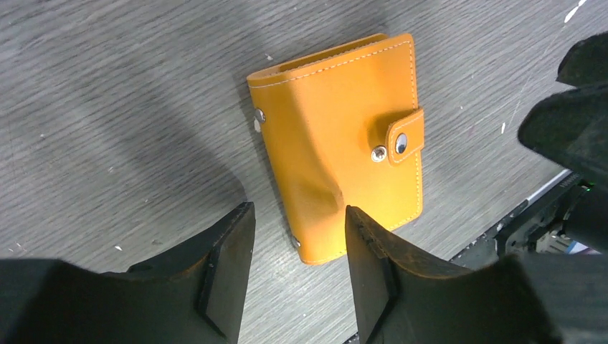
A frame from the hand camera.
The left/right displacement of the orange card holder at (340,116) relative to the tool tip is 19 millimetres to the right.
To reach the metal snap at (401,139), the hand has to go right.
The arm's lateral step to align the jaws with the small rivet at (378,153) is 40 millimetres to the right.
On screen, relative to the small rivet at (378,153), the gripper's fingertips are lower.
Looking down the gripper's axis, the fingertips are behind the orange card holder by 24 millimetres.
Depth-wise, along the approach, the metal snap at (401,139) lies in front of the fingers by 23 millimetres.
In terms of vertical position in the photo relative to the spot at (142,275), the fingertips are further up.
